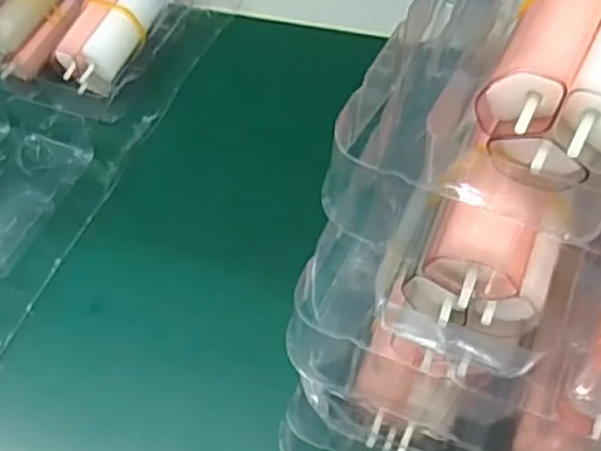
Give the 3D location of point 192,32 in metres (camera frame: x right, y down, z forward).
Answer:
(-0.059, -0.105, 0.365)

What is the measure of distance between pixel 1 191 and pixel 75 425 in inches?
5.02

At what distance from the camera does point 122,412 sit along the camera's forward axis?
251mm

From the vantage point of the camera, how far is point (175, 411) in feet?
0.830

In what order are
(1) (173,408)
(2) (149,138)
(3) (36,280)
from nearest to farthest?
(1) (173,408) → (3) (36,280) → (2) (149,138)

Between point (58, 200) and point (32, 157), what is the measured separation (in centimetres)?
3.4

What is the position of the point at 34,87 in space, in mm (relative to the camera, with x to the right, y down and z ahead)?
(-142, -74, 347)

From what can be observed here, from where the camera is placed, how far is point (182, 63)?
0.354 m

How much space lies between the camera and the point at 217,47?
36.1cm

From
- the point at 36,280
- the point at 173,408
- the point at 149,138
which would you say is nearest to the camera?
the point at 173,408

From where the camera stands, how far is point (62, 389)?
0.256m

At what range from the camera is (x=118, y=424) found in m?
0.248

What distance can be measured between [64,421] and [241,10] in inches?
9.50

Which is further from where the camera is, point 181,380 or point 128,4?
point 128,4

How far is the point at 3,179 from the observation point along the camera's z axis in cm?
31.5

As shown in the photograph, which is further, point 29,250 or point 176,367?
point 29,250

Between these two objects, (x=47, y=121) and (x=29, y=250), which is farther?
(x=47, y=121)

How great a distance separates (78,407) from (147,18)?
198mm

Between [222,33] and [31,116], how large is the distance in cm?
11.2

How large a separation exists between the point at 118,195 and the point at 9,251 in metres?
0.056

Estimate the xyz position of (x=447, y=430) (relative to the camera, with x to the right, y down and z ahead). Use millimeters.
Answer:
(48, 67, 220)

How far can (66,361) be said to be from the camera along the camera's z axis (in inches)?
10.30

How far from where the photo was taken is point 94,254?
0.959 ft
